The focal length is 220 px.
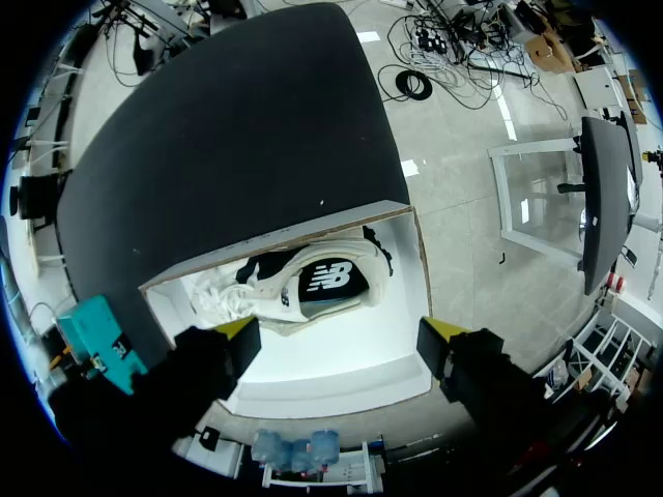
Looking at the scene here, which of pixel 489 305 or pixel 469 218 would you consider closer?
pixel 469 218

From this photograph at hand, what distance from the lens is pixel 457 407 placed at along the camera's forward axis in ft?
5.18

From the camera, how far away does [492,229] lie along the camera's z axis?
110.9 cm

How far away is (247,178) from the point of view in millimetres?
283

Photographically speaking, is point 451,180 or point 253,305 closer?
point 253,305

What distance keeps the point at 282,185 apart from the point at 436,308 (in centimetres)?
126.4

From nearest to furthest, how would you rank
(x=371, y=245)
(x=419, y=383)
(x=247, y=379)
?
(x=371, y=245), (x=419, y=383), (x=247, y=379)

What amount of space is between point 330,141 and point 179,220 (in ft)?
0.90

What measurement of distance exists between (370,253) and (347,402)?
0.891 feet

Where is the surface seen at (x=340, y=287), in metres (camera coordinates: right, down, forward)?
(0.005, 0.052, 0.260)

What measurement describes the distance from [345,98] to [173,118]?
0.963 ft

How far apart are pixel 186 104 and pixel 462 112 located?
51.79 inches

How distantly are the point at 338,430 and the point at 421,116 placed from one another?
2623 mm

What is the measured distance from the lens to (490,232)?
111.3cm

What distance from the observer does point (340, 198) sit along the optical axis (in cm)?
29.2

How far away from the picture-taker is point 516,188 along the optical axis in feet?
3.33

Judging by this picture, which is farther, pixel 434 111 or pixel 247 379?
pixel 434 111

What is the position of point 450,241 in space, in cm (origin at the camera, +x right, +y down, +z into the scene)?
(64.8, -1.3, 112.2)

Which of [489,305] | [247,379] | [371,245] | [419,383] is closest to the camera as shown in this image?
[371,245]

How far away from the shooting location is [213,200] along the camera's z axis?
28.9 cm

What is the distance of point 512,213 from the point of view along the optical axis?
105.1cm

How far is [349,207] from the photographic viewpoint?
294 millimetres

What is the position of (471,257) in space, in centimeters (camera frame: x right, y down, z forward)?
(82.9, 8.1, 114.9)
